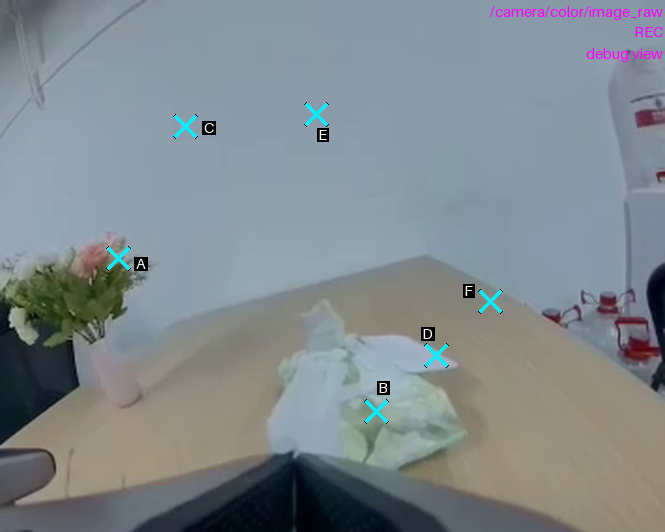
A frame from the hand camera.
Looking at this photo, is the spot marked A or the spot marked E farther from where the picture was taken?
The spot marked E
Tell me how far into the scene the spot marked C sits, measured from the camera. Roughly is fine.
35in
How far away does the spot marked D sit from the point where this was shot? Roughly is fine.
10in
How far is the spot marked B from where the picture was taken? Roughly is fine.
7in
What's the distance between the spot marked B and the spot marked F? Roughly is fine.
13in
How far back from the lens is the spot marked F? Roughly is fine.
17in
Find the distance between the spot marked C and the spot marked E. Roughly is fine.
18in
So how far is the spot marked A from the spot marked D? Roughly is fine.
18in
